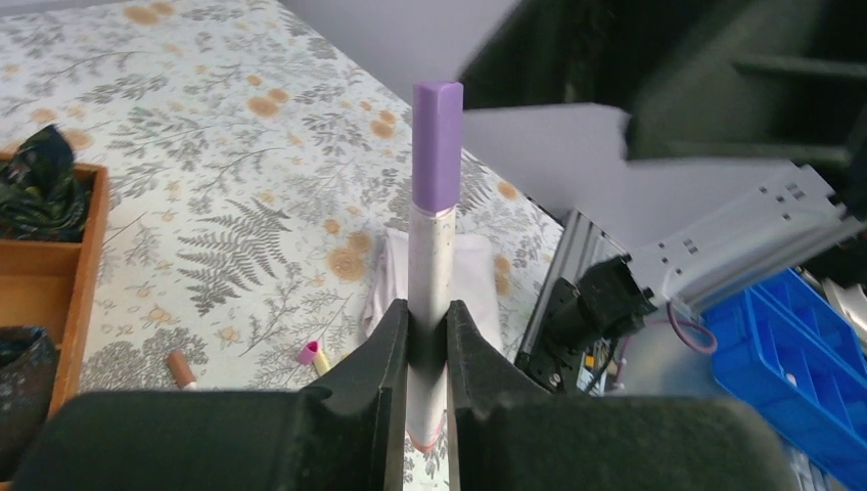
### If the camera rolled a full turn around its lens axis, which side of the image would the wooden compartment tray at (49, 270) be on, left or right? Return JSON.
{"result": "left"}

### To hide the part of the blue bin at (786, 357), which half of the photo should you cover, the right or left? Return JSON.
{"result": "right"}

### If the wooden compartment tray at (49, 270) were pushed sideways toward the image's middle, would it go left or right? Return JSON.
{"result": "right"}

